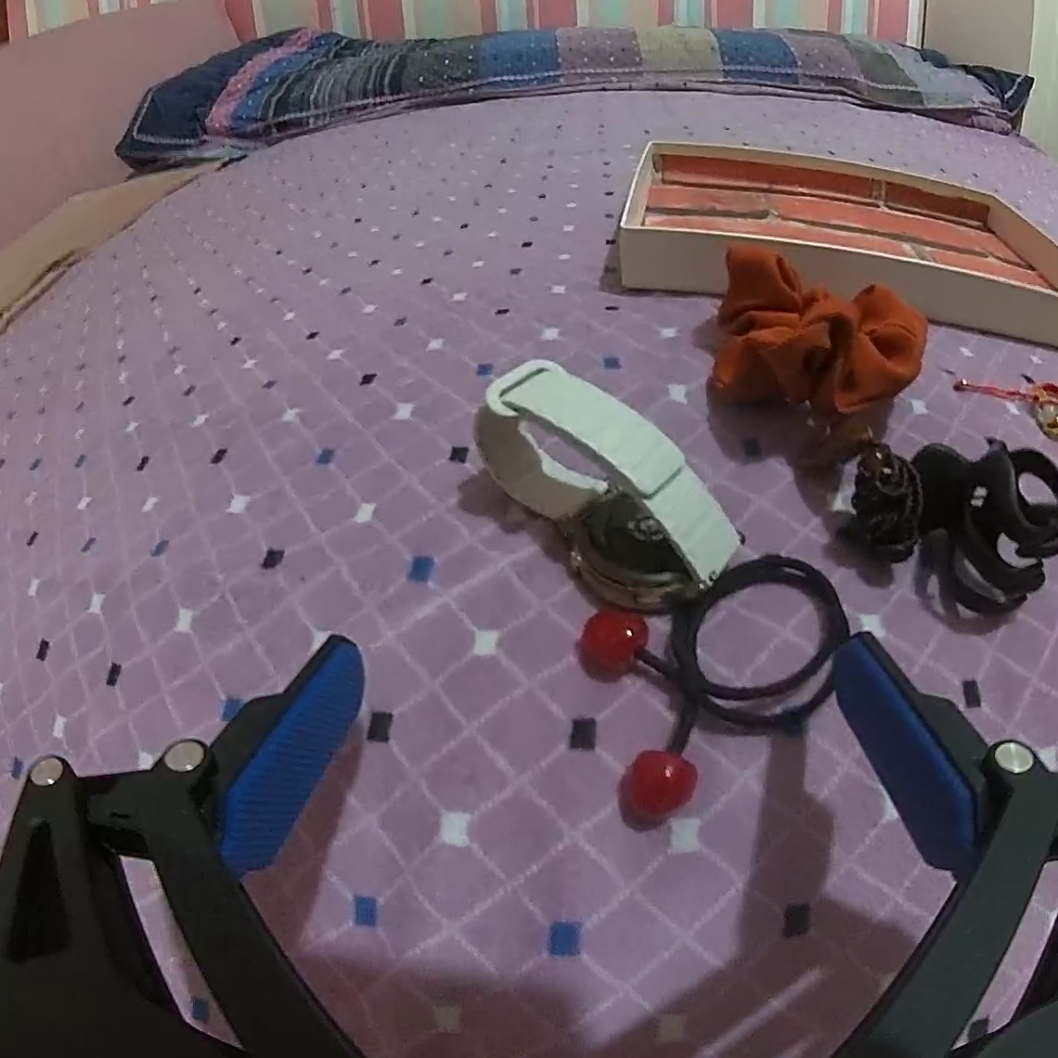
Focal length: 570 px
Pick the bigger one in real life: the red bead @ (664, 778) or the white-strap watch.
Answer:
the white-strap watch
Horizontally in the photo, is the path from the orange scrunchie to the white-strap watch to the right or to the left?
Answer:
left
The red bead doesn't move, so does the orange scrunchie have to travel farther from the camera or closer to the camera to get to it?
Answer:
closer
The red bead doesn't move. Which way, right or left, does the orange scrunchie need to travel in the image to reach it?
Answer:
left
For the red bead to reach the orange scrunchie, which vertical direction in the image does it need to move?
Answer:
up
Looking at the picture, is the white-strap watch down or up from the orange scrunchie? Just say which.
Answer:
down
